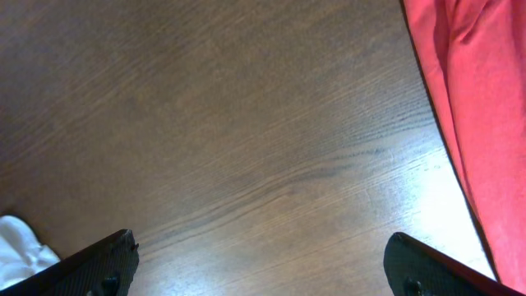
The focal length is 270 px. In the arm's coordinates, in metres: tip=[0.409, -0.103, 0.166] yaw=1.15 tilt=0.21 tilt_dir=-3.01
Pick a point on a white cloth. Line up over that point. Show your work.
White cloth: pixel (28, 257)
Spot straight below the gripper: (281, 138)
Offset right in the image ≈ -0.326 m
Offset up in the image ≈ -0.169 m
Image right, in the arm's axes = (cos(yaw), sin(yaw)) = (cos(1.15), sin(1.15)) = (0.408, 0.913)
Image up, in the arm's axes = (-sin(yaw), cos(yaw)) = (-0.913, 0.408)
Move = offset right × image right + offset up × image up = -0.326 × (0.408, 0.913) + (-0.169) × (-0.913, 0.408) = (0.021, -0.367) m
New position = tip + move = (0.409, -0.103) + (0.021, -0.367) = (0.430, -0.470) m
Distance to move = √(0.021² + (-0.367)²) = 0.368 m
Lined up to begin with (within 0.02 m)? 0.368 ≥ 0.02, so no
